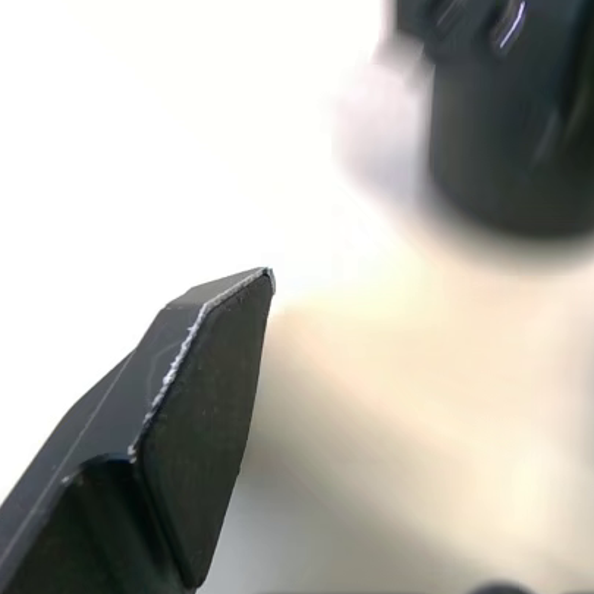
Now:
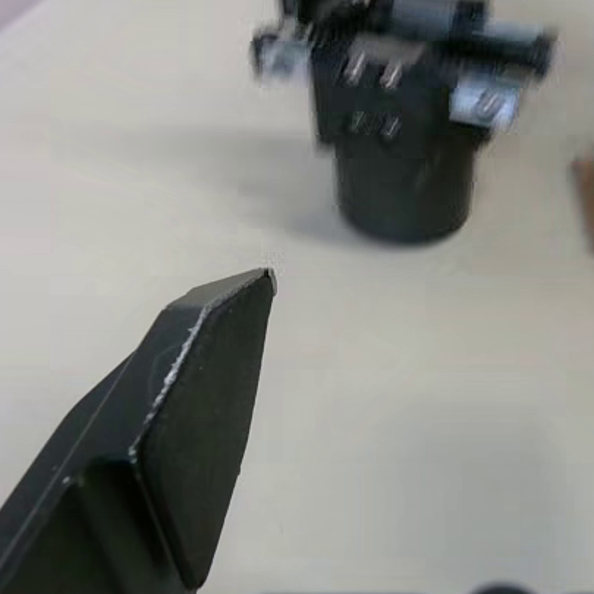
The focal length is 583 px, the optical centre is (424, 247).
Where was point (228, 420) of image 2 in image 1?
on the gripper
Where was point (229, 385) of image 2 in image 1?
on the gripper
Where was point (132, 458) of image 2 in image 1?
on the gripper
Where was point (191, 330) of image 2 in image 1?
on the gripper
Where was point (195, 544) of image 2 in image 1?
on the gripper
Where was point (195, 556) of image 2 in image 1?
on the gripper
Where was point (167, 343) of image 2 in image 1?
on the gripper
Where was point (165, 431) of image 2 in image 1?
on the gripper
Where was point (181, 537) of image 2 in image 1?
on the gripper
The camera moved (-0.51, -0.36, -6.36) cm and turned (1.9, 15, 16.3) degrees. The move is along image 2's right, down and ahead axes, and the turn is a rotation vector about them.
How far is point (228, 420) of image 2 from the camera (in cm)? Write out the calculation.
Match in image 1: it moves with the camera, so can't triangulate
Depth ≈ 7.8 cm
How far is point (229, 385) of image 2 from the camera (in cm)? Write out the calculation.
Match in image 1: it moves with the camera, so can't triangulate
Depth ≈ 7.8 cm
